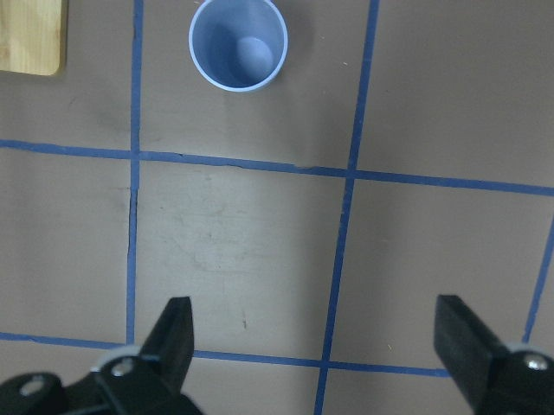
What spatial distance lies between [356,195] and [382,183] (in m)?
0.032

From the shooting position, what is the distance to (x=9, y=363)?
485 millimetres

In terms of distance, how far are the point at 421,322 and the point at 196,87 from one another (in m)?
0.372

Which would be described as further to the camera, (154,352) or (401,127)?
(401,127)

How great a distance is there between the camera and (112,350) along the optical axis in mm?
482

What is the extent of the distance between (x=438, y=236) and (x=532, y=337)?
0.574ft

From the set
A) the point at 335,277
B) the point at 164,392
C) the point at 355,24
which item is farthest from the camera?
the point at 335,277

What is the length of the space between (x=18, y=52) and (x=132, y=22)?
0.120 metres

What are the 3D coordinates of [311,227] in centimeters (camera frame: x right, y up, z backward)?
(3.6, -2.1, -45.6)

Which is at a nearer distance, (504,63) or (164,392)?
(164,392)

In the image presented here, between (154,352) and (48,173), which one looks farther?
(48,173)

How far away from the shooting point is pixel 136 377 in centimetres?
9.1

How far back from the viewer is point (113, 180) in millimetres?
445

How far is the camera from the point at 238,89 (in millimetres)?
337

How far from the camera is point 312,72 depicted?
42.6 centimetres

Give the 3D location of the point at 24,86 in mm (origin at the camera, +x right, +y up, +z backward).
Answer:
(-271, 131, -426)

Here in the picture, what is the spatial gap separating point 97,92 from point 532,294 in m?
0.543

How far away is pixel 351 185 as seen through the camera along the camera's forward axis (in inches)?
17.63

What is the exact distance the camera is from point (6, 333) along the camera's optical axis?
477 mm

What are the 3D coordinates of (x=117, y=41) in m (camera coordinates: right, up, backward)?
(-0.169, 0.175, -0.419)

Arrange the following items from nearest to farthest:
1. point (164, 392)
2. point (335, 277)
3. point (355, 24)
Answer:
point (164, 392) < point (355, 24) < point (335, 277)

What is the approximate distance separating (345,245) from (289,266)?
69mm

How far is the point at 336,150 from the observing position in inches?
17.35
